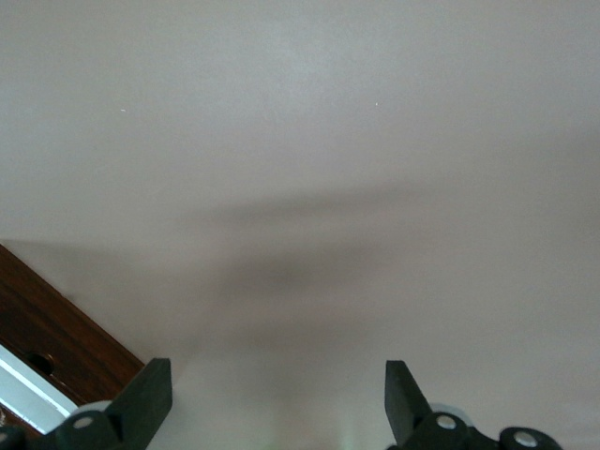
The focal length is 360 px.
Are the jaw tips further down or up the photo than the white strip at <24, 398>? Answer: Up
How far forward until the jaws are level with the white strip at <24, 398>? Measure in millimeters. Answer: 219 mm
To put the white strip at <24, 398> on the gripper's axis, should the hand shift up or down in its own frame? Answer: Down
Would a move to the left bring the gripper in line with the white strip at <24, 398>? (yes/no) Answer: Yes
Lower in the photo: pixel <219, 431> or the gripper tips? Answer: Pixel <219, 431>
